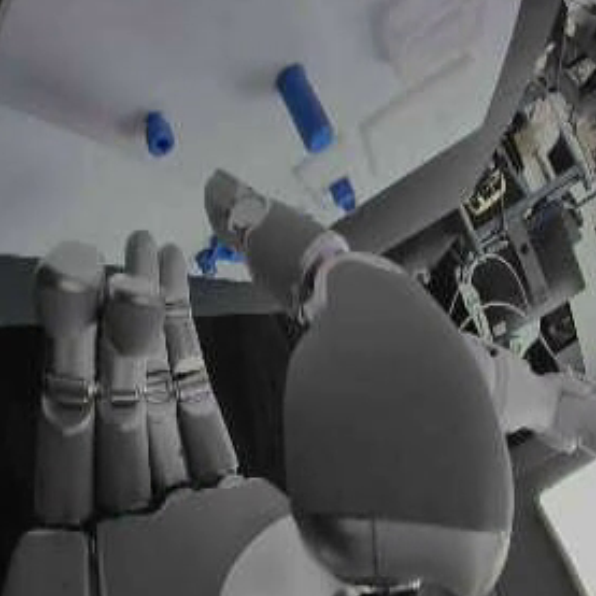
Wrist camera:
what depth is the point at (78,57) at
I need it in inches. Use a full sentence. The range from the camera to the point at (78,57) is 3.0 inches.
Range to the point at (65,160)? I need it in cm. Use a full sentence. Looking through the camera, the point at (65,160) is about 11.3 centimetres away.
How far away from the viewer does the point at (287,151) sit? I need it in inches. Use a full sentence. From the viewpoint of this photo, the point at (287,151) is 8.5 inches away.
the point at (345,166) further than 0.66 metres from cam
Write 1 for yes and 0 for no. 0
